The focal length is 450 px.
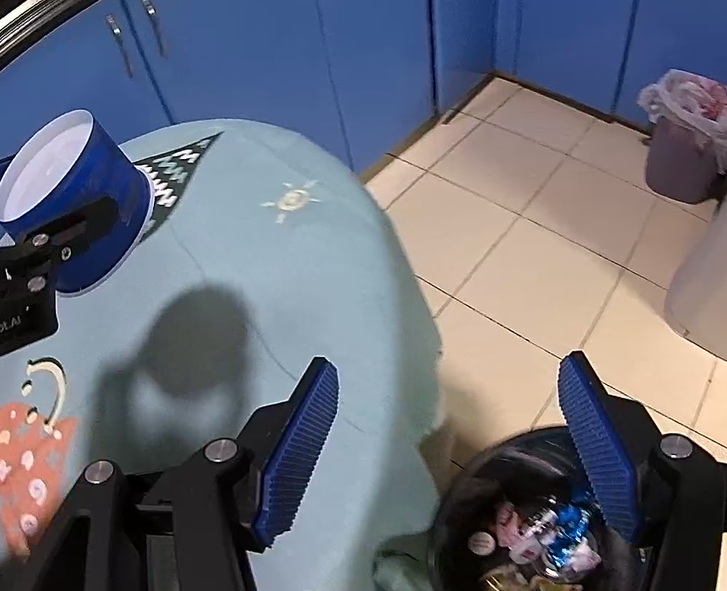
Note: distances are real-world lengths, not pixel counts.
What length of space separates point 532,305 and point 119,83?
917mm

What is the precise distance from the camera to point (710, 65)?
80.9 centimetres

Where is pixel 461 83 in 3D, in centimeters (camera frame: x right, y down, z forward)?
(30.0, -68.2, 129.1)

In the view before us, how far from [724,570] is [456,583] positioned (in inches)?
22.63

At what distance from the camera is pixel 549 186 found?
1107 mm

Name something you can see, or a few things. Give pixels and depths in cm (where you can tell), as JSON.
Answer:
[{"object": "bag", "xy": [688, 106], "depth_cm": 80.8}, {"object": "black bin", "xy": [449, 524]}, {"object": "tub", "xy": [79, 183], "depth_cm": 16.3}]

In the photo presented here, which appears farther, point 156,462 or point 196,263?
point 196,263

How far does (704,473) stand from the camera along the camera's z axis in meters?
0.058

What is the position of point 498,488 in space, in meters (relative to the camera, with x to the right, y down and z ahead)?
(0.158, 0.246, 0.502)

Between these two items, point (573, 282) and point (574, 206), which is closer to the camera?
point (573, 282)

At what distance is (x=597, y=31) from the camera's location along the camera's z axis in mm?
1003

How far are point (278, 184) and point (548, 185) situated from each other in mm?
960

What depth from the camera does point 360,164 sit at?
1165 mm

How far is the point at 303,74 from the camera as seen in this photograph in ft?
2.797

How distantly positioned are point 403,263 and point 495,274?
702 mm

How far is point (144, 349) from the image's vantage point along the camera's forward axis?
0.296 meters

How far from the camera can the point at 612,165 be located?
3.650 ft

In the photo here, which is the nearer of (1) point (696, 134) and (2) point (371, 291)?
(2) point (371, 291)
